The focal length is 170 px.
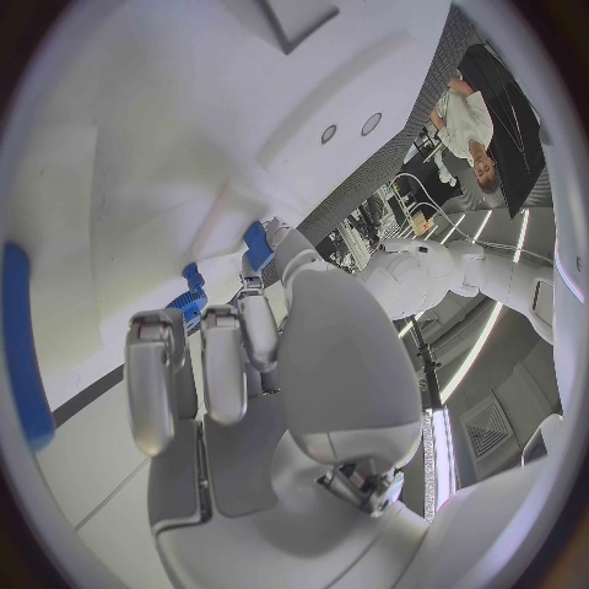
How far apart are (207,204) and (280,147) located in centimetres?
4.9

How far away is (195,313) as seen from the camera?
0.545ft

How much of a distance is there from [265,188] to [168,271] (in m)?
0.086

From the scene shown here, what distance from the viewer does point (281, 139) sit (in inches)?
3.01

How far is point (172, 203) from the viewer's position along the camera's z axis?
2.51 inches

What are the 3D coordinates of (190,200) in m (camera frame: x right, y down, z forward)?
(-0.051, -0.039, 0.072)

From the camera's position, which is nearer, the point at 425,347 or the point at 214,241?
the point at 214,241

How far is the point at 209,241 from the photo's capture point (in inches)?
4.47

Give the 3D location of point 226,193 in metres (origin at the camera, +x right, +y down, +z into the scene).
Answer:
(-0.037, -0.047, 0.087)

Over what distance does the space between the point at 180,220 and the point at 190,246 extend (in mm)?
27

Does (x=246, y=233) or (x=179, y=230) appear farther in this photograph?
(x=246, y=233)

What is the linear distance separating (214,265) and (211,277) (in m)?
0.025

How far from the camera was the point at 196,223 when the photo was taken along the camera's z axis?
9.0 cm

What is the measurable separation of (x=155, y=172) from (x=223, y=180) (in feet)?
0.124

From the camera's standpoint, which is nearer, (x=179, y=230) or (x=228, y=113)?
(x=228, y=113)

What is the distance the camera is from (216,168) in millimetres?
67

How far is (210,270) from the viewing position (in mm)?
155

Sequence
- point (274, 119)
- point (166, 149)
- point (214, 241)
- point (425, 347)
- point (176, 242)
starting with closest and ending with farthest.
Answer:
point (166, 149)
point (274, 119)
point (176, 242)
point (214, 241)
point (425, 347)

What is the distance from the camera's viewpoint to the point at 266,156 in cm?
8.2

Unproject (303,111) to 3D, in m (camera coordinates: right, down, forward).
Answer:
(0.008, -0.076, 0.066)

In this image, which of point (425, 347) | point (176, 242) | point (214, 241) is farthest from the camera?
point (425, 347)

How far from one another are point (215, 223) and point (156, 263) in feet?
0.147

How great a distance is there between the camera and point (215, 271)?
167 mm
